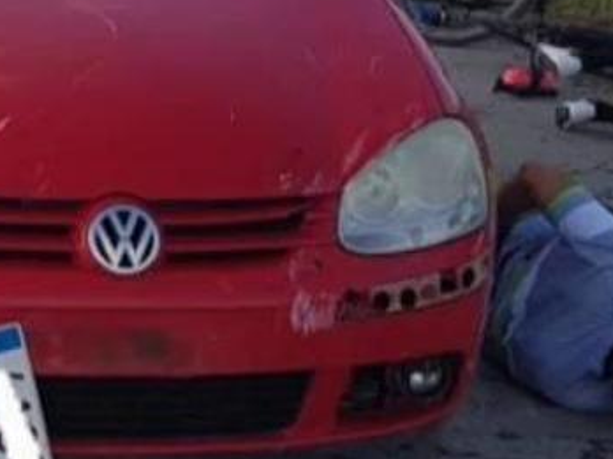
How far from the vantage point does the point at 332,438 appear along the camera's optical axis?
425 centimetres

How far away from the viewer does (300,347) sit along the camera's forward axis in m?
4.10

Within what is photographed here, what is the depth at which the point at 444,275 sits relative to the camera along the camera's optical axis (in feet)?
14.1

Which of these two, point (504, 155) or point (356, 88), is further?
point (504, 155)

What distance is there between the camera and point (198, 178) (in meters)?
4.12

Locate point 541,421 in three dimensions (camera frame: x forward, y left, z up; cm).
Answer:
(509, -54, -44)

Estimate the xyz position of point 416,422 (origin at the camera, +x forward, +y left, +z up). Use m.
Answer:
(4.37, -0.22, -0.38)

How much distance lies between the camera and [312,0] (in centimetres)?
482

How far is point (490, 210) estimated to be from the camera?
4.49 metres

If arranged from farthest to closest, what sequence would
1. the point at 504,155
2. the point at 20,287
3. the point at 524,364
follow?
the point at 504,155, the point at 524,364, the point at 20,287

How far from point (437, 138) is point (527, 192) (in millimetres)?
1069

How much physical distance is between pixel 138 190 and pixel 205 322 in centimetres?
27

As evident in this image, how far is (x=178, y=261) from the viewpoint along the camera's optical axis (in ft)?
13.4

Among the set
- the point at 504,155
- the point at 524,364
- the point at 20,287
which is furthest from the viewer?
the point at 504,155

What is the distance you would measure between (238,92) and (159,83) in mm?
154

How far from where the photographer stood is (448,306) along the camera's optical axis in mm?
4289

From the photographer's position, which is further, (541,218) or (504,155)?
(504,155)

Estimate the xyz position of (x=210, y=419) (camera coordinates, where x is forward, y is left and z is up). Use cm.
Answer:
(417, 18, -35)

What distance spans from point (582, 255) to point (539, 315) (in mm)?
172

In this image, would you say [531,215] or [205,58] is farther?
[531,215]

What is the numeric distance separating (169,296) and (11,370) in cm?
31

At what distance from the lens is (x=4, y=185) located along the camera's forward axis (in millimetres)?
4030

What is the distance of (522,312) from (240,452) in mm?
1207
